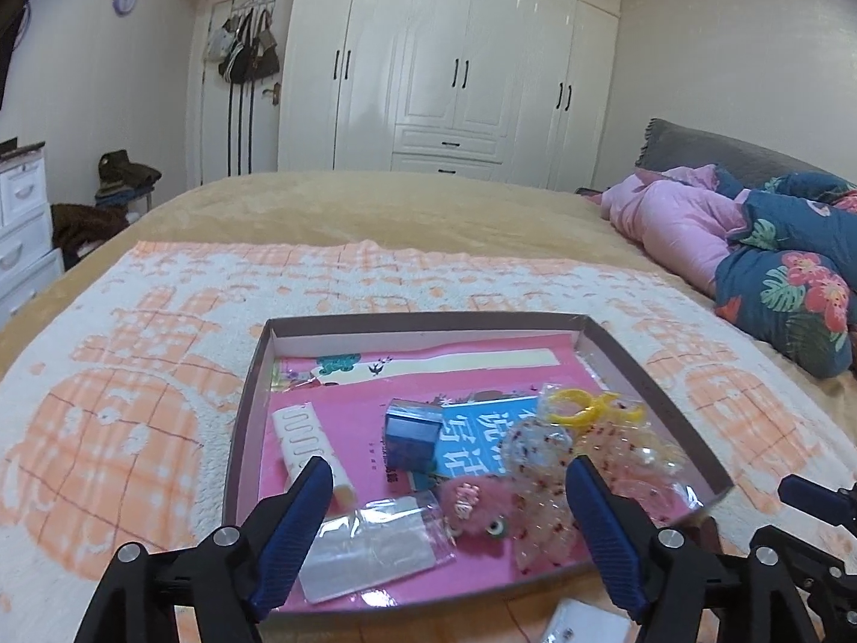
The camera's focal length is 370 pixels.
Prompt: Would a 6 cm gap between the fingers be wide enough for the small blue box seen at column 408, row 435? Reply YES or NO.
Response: YES

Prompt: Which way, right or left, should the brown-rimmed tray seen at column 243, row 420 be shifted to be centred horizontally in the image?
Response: Right

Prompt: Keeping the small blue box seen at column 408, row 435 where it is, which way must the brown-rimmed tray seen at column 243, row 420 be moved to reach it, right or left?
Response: Right

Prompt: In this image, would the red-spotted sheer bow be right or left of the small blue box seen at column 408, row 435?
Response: Right

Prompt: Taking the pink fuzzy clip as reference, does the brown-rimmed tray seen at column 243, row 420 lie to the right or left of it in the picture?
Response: Left

